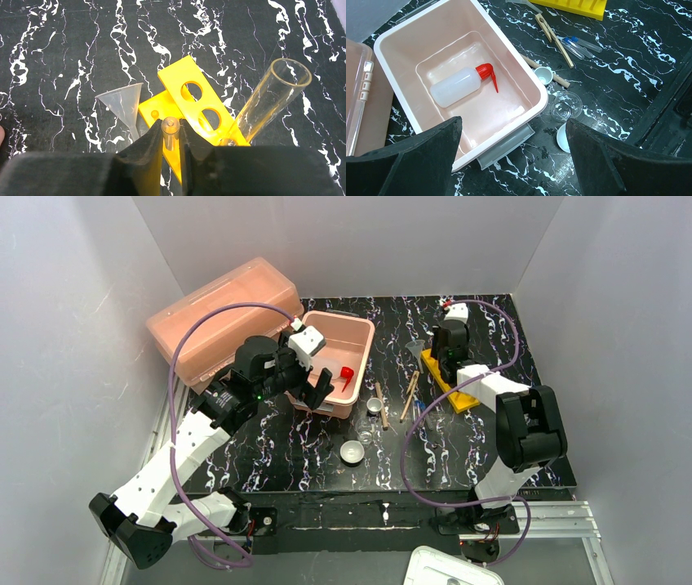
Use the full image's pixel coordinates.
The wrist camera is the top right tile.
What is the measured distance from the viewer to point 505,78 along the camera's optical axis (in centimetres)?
43.9

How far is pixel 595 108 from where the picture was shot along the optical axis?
420 millimetres

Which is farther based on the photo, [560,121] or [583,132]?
[560,121]

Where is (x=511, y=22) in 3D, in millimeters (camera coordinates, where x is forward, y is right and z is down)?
(493, -13, -218)

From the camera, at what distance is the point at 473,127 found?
0.42 metres

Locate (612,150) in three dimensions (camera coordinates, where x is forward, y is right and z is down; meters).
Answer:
(0.080, 0.044, 0.023)

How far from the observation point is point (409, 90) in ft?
1.07

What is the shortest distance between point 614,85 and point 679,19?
273 millimetres

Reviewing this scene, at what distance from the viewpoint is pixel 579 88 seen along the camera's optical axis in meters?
0.43

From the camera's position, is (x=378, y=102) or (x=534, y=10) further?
(x=534, y=10)

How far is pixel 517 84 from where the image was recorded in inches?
15.78

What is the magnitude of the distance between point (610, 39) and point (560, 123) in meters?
0.27

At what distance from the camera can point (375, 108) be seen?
0.38m

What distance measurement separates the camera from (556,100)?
43.0 cm

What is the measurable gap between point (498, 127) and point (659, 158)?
14.35 inches

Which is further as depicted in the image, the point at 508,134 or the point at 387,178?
the point at 508,134

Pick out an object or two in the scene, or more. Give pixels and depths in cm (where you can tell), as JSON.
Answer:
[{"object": "small white cup", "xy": [543, 75], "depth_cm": 41.6}, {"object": "white dish", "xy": [562, 139]}, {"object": "pink tub", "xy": [526, 78], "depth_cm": 31.6}, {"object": "tiny beaker", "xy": [566, 105]}]

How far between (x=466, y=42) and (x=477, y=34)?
37 mm
